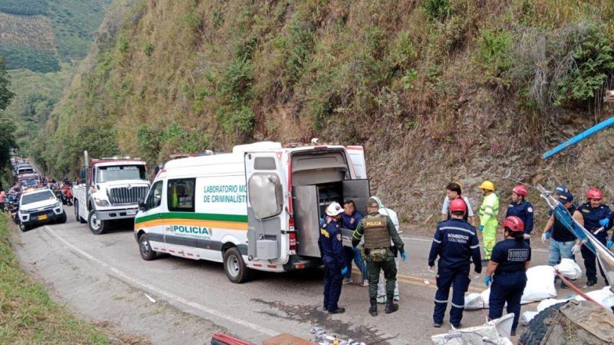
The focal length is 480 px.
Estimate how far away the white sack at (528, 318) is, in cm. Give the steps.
Opposite edges: (536, 311), (522, 325)
True size: about 22.7 cm
Size in pixels = sqrt((536 - 522)^2 + (325 - 311)^2) = 20 px
Distance from the camera = focal length * true size / size in pixels = 480 * 22.7 / 20 = 544.8 cm
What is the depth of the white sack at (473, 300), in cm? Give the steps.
Opposite edges: (464, 301), (484, 301)
True size: about 25.2 cm
Size in pixels = 484 - 464 = 20 px
Distance from the camera = focal length * true size / size in pixels = 480 * 25.2 / 20 = 604.8 cm
